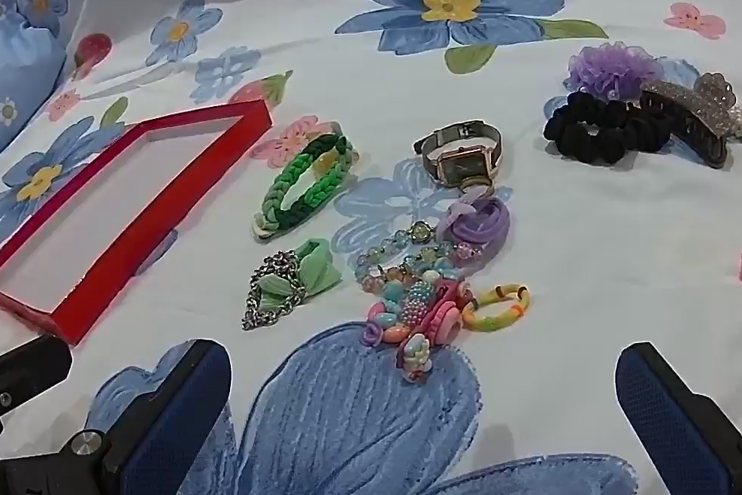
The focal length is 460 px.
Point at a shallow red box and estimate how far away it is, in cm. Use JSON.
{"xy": [139, 221], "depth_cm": 29.0}
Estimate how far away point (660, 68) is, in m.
0.344
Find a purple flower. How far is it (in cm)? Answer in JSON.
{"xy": [608, 70], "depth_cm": 35.2}
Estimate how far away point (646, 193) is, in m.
0.257
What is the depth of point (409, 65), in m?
0.451
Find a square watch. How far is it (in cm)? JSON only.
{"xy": [462, 153], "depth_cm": 29.9}
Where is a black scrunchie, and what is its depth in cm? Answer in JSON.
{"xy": [598, 130], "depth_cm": 29.9}
